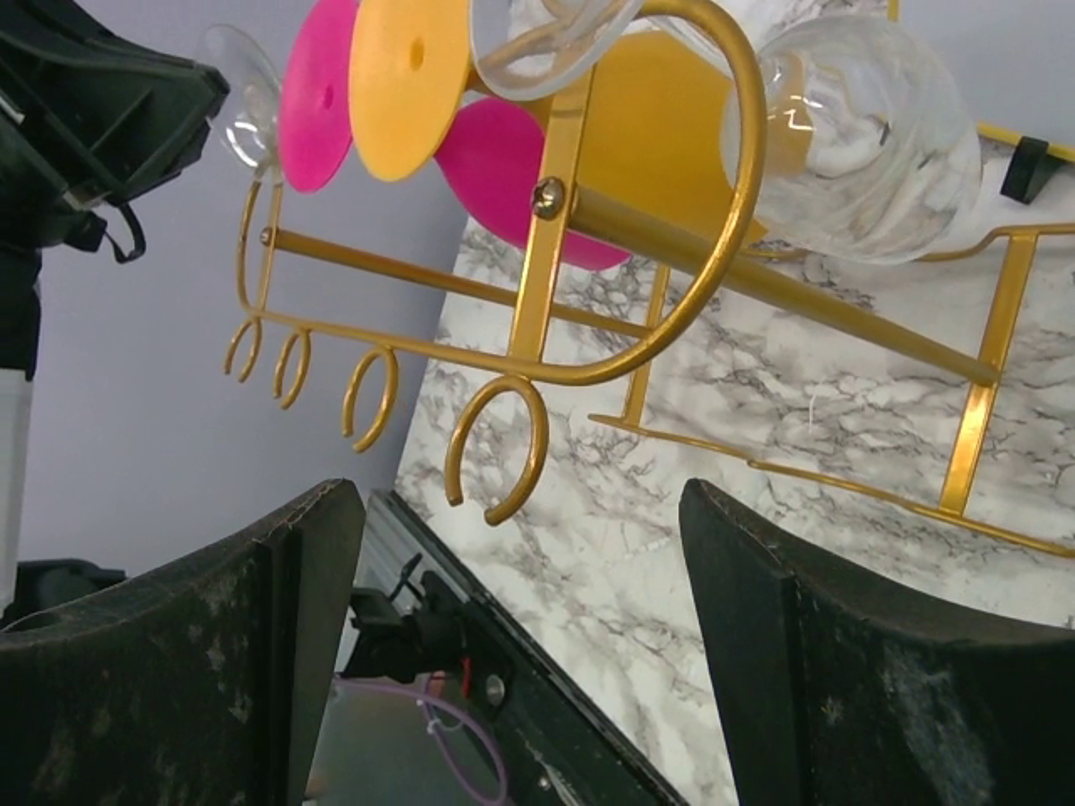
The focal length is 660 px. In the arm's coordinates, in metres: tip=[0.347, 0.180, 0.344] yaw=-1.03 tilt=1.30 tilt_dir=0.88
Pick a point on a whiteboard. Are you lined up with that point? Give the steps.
Whiteboard: at (1005, 49)
Spot straight below the gripper: (993, 540)
Error right in the image ≈ 0.059 m
Error up in the image ≈ 0.257 m
Image right, in the arm's axes = (cos(yaw), sin(yaw)) = (cos(-1.03), sin(-1.03)) = (0.515, -0.857)
Image up, in the arm's axes = (-sin(yaw), cos(yaw)) = (0.857, 0.515)
Move = error right · image right + error up · image up = 0.059 · (0.515, -0.857) + 0.257 · (0.857, 0.515) = (0.251, 0.082) m
Target = tip + move = (0.347, 0.180) + (0.251, 0.082) = (0.598, 0.262) m
Length of the move = √(0.251² + 0.082²) = 0.264 m
Lined up (within 0.02 m)? 0.264 ≥ 0.02, so no
